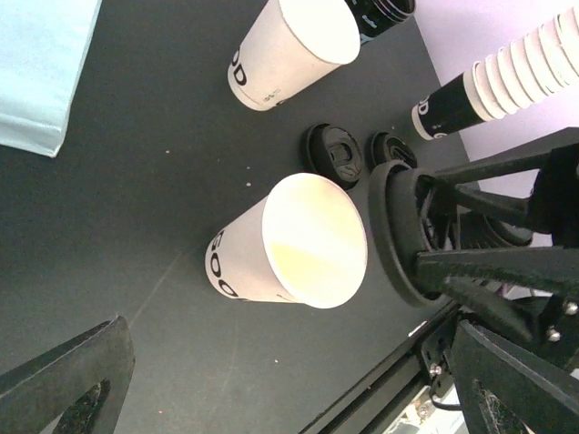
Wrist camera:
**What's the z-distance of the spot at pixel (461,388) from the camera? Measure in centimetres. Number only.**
8.9

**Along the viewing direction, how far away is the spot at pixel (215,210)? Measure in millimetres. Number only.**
314

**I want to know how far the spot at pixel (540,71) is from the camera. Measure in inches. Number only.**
17.0

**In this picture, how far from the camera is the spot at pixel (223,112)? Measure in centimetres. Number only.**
34.6

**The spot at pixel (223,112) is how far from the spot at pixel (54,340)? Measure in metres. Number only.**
0.234

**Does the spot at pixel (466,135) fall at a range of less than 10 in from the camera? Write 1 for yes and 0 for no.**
0

